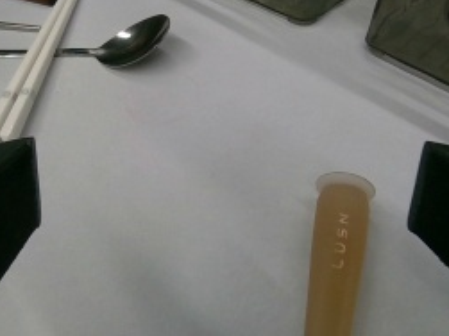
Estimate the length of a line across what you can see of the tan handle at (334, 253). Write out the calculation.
Physical span ≈ 1.6 cm
Endpoints: (312, 252), (363, 256)
Span in pixels = √((363 − 312)² + (256 − 252)²) = 51 px
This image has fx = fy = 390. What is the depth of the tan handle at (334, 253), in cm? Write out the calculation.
Distance from the camera = focal length × physical span ÷ span in pixels = 390 × 1.6 ÷ 51 = 12.2 cm
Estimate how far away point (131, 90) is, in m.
0.21
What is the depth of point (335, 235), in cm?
13.0
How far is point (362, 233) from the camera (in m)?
0.13
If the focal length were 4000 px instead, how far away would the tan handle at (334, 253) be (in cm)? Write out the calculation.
Distance from the camera = focal length × physical span ÷ span in pixels = 4000 × 1.6 ÷ 51 = 125.5 cm
